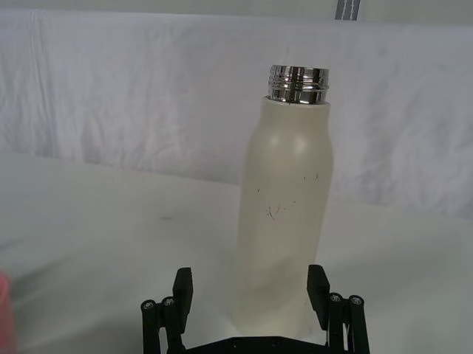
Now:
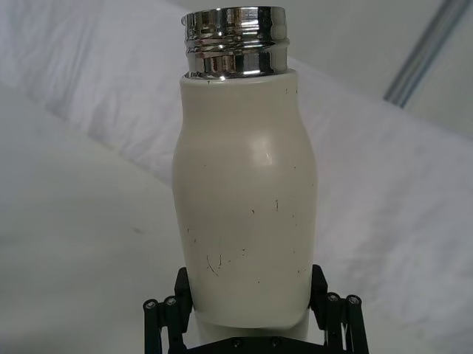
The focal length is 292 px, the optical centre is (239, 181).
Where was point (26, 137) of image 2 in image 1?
[34, 183]
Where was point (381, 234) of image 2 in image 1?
[379, 140]
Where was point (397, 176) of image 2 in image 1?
[373, 82]
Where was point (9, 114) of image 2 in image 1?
[10, 171]
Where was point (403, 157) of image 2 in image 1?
[370, 63]
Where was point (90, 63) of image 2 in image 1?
[58, 97]
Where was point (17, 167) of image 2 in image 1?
[40, 208]
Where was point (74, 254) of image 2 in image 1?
[123, 253]
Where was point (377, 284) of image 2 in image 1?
[392, 186]
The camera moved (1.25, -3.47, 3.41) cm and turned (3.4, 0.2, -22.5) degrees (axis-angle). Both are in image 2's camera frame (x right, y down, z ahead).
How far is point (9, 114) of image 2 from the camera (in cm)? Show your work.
In image 1: (10, 171)
Lens distortion: small
Corrected for the turn = (10, 171) rotated by (-3.4, -0.2, 22.5) degrees = (28, 101)
Disparity in x = 28 - 9 = 19 px
Pixels from centre = 28 - 239 = -211 px
Depth = (focal length * move right - pixels from centre * move ahead) / disparity = (292 * 1.25 - (-211) * 3.41) / 19 = (365 - (-719.51)) / 19 = 1084.51 / 19 = 57.1 cm
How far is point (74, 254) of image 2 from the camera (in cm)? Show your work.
In image 1: (123, 253)
Lens distortion: small
Corrected for the turn = (123, 253) rotated by (-3.4, -0.2, 22.5) degrees = (98, 220)
Disparity in y = 220 - 254 = -34 px
Pixels from centre = 220 - 181 = 39 px
Depth = (focal length * move down - pixels from centre * move ahead) / disparity = (292 * (-3.47) - 39 * 3.41) / (-34) = (-1013.24 - 132.99) / (-34) = -1146.23 / (-34) = 33.7 cm
